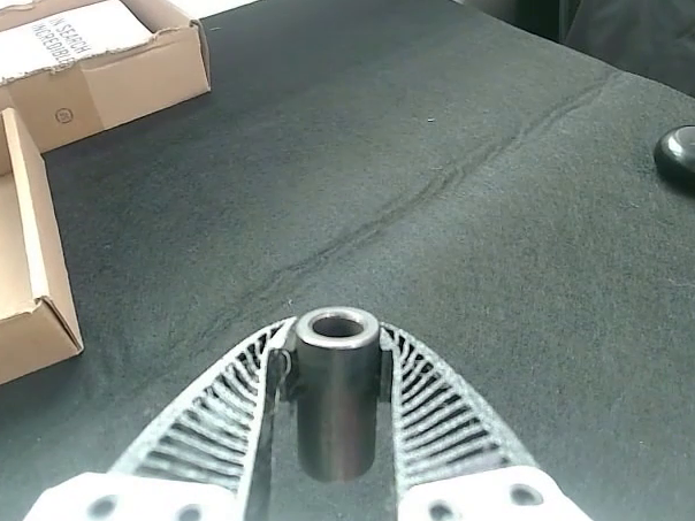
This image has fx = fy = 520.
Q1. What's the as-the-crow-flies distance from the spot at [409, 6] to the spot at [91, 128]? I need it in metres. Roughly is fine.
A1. 0.31 m

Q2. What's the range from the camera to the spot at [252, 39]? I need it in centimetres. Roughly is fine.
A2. 46 cm

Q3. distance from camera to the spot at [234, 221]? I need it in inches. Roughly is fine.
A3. 12 in

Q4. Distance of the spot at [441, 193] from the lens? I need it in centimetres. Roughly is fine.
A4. 31 cm

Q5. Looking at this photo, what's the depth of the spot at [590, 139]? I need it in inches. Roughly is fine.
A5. 13 in

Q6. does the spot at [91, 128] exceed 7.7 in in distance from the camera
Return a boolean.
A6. True

